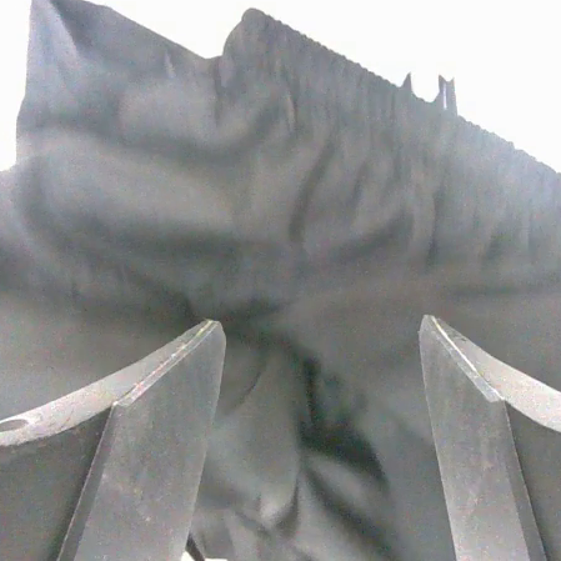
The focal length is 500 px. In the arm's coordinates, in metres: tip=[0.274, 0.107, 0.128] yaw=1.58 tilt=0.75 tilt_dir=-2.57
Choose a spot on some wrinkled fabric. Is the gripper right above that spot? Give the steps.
Wrinkled fabric: at (270, 191)
Where the gripper would land: (420, 256)
Offset right in the picture ≈ -0.075 m
Offset up in the picture ≈ 0.030 m
Picture right, in the arm's axes = (cos(yaw), sin(yaw)) = (cos(1.58), sin(1.58)) = (-0.009, 1.000)
Picture up, in the arm's axes = (-sin(yaw), cos(yaw)) = (-1.000, -0.009)
Move = offset right × picture right + offset up × picture up = -0.075 × (-0.009, 1.000) + 0.030 × (-1.000, -0.009) = (-0.029, -0.075) m
Target = tip + move = (0.274, 0.107) + (-0.029, -0.075) = (0.245, 0.032) m
Distance to move = √((-0.029)² + (-0.075)²) = 0.080 m
Lined up (within 0.02 m)? 0.080 ≥ 0.02, so no
